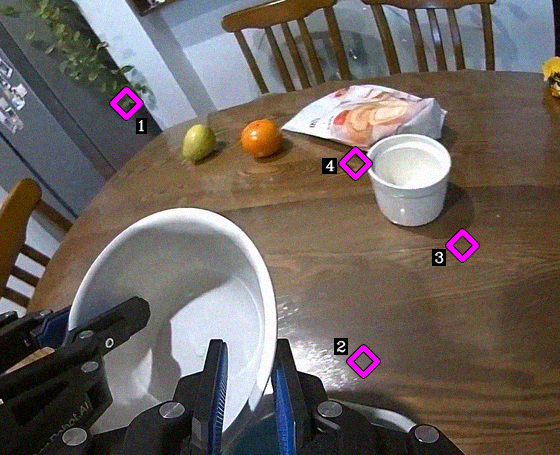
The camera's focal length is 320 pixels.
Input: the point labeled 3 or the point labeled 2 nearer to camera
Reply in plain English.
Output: In the depth comparison of the point labeled 3 and the point labeled 2, the closer one is the point labeled 2.
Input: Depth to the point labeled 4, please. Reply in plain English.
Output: The estimated depth of the point labeled 4 from the camera is 405 millimeters.
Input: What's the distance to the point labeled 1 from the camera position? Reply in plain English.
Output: The z-distance from the camera to the point labeled 1 is 1275 millimeters.
